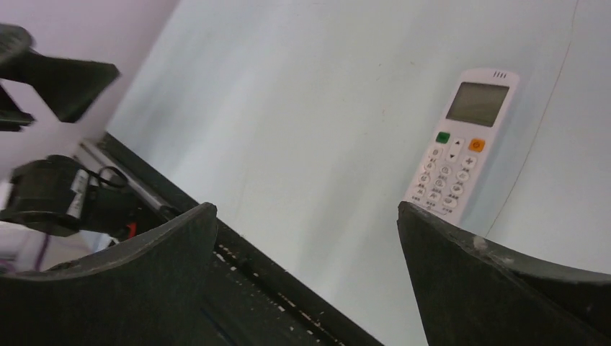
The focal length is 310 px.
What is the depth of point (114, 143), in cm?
59.0
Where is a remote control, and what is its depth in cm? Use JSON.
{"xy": [467, 130], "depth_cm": 25.6}
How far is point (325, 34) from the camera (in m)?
0.38
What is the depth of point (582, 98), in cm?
22.5
